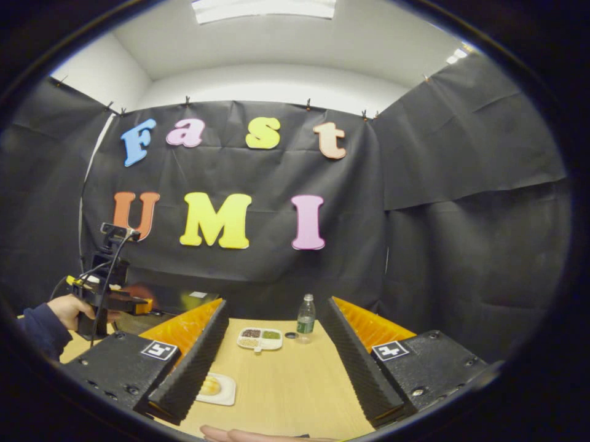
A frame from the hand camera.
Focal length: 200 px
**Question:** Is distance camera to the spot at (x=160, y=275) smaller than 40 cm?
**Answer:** No.

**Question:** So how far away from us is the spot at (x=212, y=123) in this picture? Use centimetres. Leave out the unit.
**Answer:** 99.8

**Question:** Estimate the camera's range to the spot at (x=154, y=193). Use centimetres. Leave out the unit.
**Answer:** 87.3

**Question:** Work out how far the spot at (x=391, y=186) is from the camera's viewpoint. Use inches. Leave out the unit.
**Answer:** 40.7

